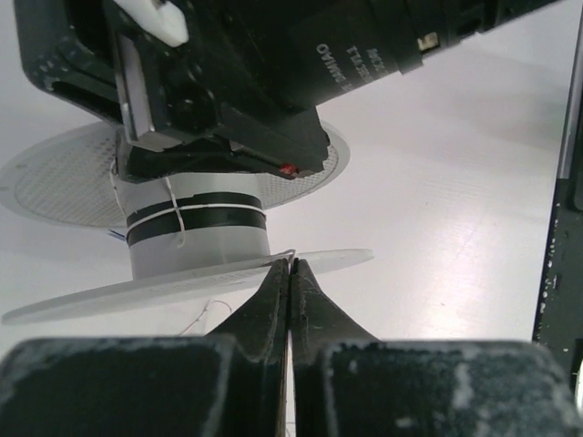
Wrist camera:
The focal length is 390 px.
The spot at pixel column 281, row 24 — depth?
about 3.5 in
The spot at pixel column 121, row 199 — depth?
about 8.2 in
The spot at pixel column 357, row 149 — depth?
about 17.2 in
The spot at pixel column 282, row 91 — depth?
about 4.1 in
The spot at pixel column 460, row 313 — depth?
about 16.4 in
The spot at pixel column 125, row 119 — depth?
about 3.1 in
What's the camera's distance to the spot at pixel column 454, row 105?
about 17.5 in
